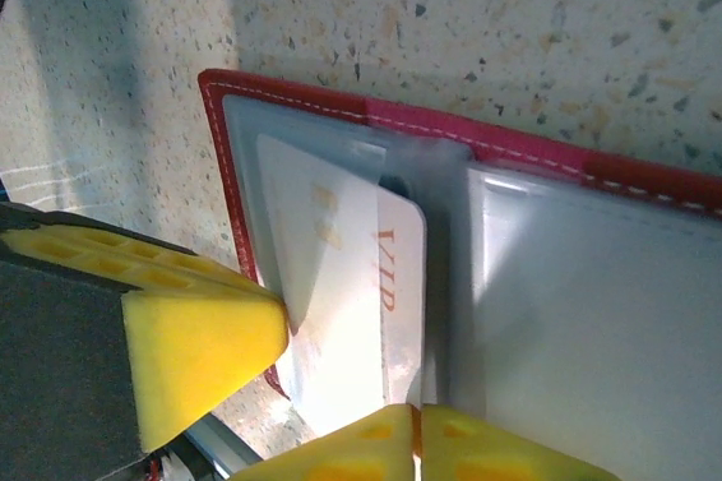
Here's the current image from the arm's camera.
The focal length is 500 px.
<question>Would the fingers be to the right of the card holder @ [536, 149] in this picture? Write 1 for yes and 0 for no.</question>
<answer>0</answer>
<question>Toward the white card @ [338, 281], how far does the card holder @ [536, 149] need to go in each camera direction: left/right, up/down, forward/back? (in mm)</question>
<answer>35 millimeters to the left, 22 millimeters down, 43 millimeters forward</answer>
